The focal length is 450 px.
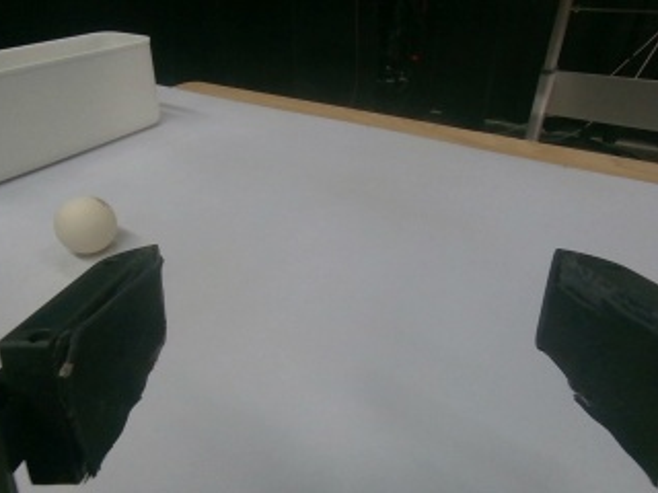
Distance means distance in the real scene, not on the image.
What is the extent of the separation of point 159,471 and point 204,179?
0.27m

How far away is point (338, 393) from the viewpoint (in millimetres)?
211

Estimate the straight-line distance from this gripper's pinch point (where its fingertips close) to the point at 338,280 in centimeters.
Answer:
16.8

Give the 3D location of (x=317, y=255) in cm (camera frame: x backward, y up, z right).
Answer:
(-30.1, -0.6, -0.8)

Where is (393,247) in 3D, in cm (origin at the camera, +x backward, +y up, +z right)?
(-30.8, -0.1, 4.4)

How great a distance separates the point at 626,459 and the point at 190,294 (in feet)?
0.75

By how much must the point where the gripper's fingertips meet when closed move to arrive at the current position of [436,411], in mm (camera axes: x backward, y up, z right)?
(-91, -68, 45)

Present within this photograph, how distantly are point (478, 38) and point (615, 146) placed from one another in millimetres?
731

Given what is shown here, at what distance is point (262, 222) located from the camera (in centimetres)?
33.6

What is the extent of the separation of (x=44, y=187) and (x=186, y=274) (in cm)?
20.5

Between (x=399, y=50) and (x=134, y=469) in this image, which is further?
(x=399, y=50)

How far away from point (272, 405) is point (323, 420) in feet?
0.08

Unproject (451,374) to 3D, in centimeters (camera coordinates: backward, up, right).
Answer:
(-22.0, -6.2, 5.9)

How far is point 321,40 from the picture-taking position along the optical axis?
5.512 feet

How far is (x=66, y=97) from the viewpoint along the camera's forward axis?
411 millimetres

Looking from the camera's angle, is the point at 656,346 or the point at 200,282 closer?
the point at 656,346

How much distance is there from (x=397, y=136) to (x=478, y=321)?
272mm

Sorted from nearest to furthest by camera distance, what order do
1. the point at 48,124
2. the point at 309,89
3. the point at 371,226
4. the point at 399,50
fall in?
1. the point at 371,226
2. the point at 48,124
3. the point at 309,89
4. the point at 399,50

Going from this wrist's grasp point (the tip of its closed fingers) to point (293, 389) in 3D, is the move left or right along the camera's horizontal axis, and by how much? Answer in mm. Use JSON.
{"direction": "left", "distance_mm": 20}

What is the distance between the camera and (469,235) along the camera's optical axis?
1.043ft

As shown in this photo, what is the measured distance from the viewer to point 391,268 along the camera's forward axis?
0.29 m

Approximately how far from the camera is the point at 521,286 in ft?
0.90

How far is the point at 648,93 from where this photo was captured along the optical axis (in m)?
1.44

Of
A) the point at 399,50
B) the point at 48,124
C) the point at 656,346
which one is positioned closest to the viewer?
the point at 656,346

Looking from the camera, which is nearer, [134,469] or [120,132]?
[134,469]

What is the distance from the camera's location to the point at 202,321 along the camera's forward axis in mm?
251

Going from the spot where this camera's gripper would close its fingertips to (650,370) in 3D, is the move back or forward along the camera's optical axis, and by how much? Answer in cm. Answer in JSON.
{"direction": "back", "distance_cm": 4.4}
